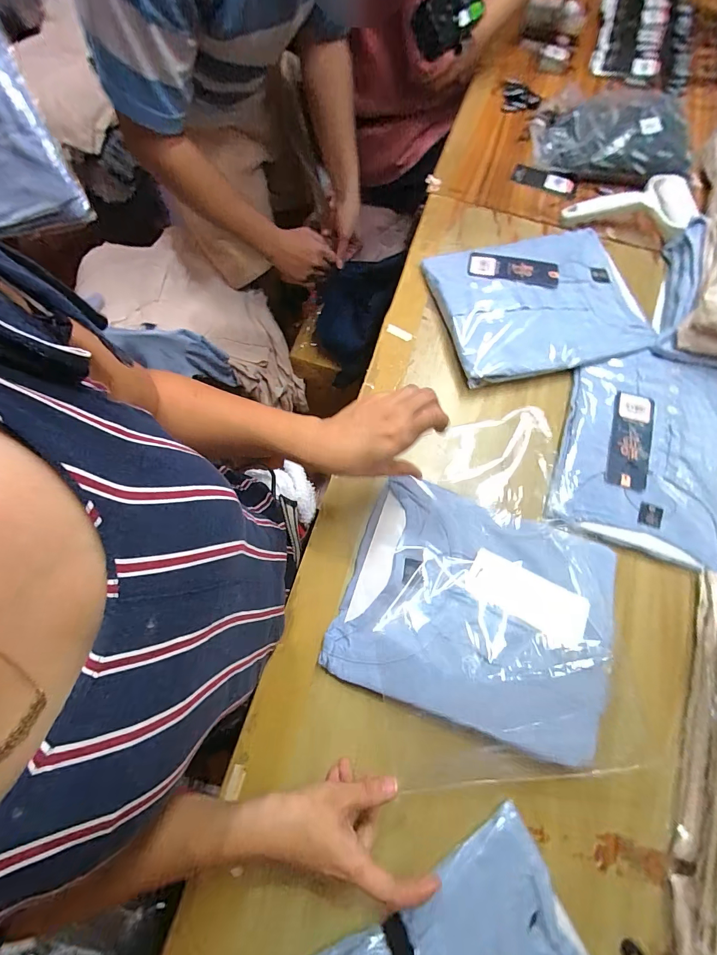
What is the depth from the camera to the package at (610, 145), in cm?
62.3
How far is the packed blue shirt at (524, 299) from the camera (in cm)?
51.0
